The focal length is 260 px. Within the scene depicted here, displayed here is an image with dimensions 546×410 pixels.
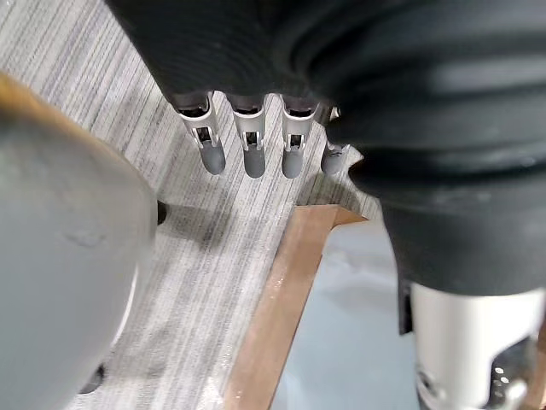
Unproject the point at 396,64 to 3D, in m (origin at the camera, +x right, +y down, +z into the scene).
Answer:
(0.020, -0.026, 0.046)

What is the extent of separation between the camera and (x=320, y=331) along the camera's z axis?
1.372ft

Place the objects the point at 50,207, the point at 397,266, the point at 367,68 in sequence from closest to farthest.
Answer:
the point at 367,68 < the point at 397,266 < the point at 50,207

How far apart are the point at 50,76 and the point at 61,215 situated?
50.9 cm

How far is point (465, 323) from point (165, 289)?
0.578 meters

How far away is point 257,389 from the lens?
0.514 metres

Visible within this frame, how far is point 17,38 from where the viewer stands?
1.421ft

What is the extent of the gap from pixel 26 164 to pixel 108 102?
0.482m

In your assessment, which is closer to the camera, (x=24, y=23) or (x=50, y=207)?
(x=50, y=207)

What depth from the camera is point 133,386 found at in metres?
0.528

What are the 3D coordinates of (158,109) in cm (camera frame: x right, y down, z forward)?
(-25.1, -21.2, 52.9)

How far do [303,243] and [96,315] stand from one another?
17.76 inches

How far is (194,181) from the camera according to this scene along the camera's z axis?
56.3cm

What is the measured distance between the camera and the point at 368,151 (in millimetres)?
61

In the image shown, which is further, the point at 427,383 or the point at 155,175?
the point at 155,175

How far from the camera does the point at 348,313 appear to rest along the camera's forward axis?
0.377 m

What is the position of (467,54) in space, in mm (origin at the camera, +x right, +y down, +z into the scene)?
(31, -26, 43)

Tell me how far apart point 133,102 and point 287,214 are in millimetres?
411

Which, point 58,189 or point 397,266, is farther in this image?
point 58,189

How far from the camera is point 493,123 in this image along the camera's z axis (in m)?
0.044

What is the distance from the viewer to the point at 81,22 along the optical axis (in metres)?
0.470

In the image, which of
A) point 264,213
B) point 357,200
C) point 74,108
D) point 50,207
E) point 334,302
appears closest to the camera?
point 50,207

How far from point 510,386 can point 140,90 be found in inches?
24.83
